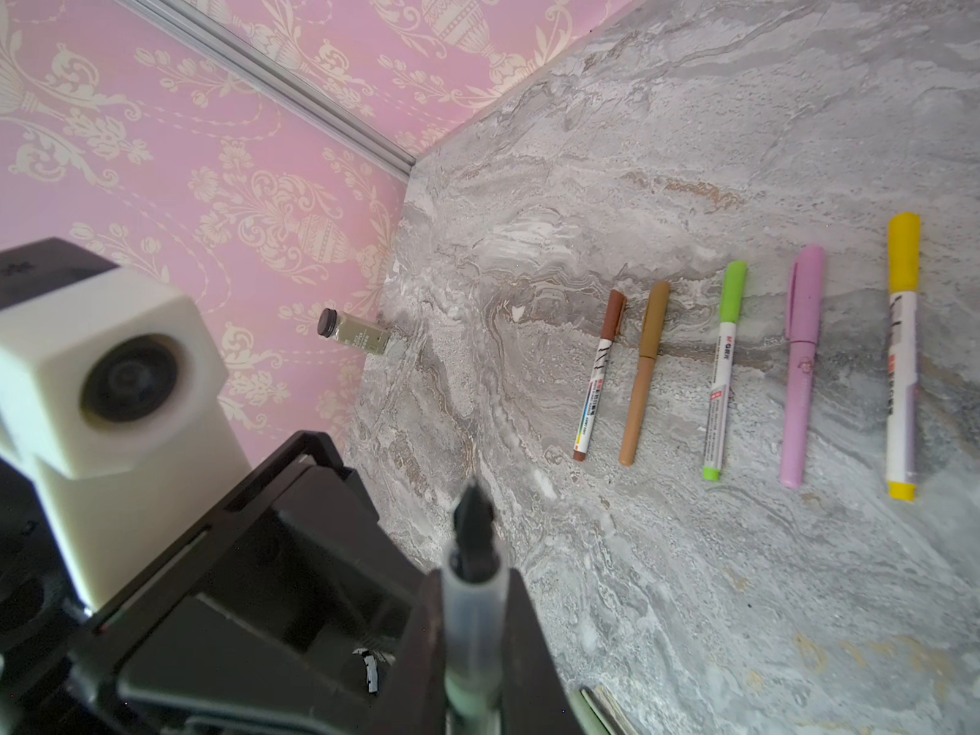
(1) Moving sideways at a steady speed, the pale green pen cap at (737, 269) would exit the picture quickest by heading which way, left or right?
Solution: right
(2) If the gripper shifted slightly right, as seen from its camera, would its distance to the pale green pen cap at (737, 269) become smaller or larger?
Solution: smaller
